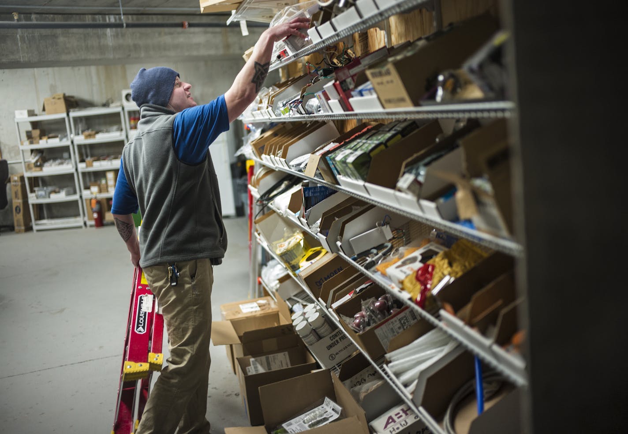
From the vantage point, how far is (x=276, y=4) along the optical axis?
3398 millimetres

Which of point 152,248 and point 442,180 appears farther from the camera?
point 152,248

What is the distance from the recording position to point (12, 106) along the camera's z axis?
32.5ft

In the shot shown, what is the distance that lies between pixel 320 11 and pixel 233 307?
7.52ft

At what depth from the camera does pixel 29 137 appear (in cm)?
988

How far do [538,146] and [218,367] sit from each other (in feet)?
10.3

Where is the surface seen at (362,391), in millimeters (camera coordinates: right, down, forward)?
(231, 837, 2477)

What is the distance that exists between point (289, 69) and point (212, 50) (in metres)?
3.93

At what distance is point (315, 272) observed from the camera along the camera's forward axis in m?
2.72

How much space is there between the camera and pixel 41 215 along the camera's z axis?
10.4 m

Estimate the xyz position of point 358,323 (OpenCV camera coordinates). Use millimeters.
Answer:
(198, 470, 2285)

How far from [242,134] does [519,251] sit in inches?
363

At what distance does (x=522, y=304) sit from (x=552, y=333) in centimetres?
11

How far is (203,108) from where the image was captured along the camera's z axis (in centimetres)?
237

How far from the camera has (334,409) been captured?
8.20ft

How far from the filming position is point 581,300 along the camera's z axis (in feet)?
3.83

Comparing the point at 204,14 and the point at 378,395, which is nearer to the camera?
the point at 378,395

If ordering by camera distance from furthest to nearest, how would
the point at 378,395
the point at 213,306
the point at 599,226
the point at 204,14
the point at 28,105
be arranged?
the point at 28,105
the point at 204,14
the point at 213,306
the point at 378,395
the point at 599,226

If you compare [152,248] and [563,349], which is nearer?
[563,349]

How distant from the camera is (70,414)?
3.22 metres

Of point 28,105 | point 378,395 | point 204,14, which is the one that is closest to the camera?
point 378,395

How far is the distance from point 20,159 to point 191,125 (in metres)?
9.37

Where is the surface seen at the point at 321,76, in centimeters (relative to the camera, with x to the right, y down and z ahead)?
(4, -81, 297)
